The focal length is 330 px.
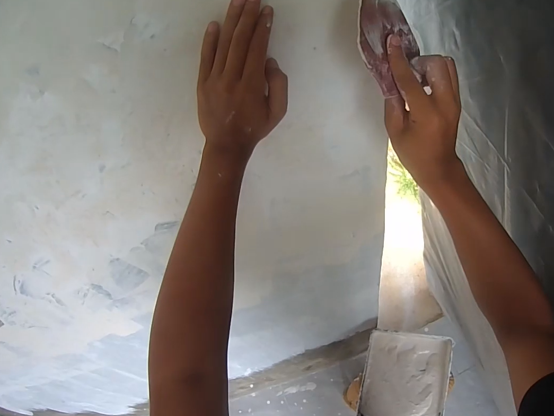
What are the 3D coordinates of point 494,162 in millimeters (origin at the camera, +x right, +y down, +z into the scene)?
(259, -58, 327)

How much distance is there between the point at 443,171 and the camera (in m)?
0.286

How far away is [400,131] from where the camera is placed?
28.4cm

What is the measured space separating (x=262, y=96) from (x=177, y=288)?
194mm

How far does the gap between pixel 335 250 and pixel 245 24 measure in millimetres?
457

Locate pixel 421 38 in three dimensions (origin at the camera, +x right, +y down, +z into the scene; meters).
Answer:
(0.192, -0.247, 0.386)

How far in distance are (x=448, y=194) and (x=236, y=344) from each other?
2.508ft

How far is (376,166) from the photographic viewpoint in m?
0.475

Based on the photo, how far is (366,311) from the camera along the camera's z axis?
0.912m

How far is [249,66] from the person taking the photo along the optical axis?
282mm

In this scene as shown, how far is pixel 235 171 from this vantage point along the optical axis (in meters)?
0.339

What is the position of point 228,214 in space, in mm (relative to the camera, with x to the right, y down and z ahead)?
(-50, 7, 334)

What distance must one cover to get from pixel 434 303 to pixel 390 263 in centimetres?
32.6

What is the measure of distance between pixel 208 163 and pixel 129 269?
0.288 m

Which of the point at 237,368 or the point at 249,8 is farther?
the point at 237,368

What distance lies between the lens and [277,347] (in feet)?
3.180

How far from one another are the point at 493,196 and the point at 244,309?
56.6 centimetres

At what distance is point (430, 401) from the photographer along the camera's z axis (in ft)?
2.647

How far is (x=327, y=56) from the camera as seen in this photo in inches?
12.89
